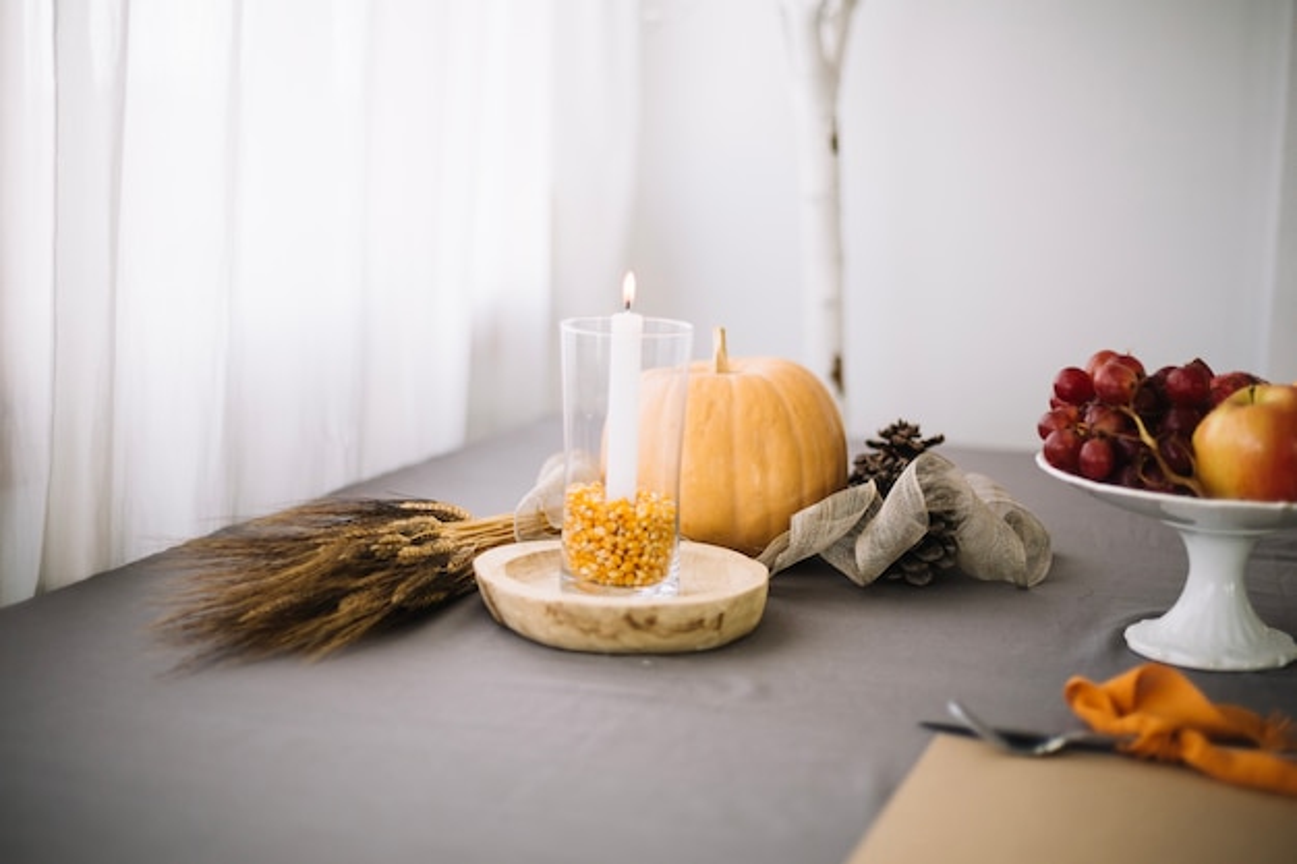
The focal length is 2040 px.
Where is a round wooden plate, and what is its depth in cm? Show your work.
Location: (624, 618)
Edges: (481, 595), (763, 608)
Size in pixels = sqrt((763 - 481)^2 + (608 - 595)^2) = 282 px
Real size: about 19.7 cm
Depth = focal length * real size / size in pixels = 2040 * 19.7 / 282 = 142.5 cm
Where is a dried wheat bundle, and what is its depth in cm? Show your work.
Location: (326, 574)
Edges: (156, 624), (541, 516)
Size in pixels = sqrt((541 - 156)^2 + (624 - 516)^2) = 400 px
Real size: about 28.7 cm
Depth = focal length * real size / size in pixels = 2040 * 28.7 / 400 = 146.4 cm
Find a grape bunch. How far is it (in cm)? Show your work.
Location: (1132, 419)
Edges: (1041, 436), (1262, 382)
Size in pixels = sqrt((1262 - 1041)^2 + (436 - 382)^2) = 228 px
Real size: about 16.0 cm
Depth = focal length * real size / size in pixels = 2040 * 16.0 / 228 = 143.2 cm
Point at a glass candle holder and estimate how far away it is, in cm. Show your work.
Location: (622, 452)
Edges: (618, 593), (628, 311)
Size in pixels = sqrt((628 - 618)^2 + (593 - 311)^2) = 282 px
Real size: about 20.3 cm
Depth = focal length * real size / size in pixels = 2040 * 20.3 / 282 = 146.9 cm
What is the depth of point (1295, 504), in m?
1.364
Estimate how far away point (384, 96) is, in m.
2.193
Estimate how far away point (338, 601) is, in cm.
144.4
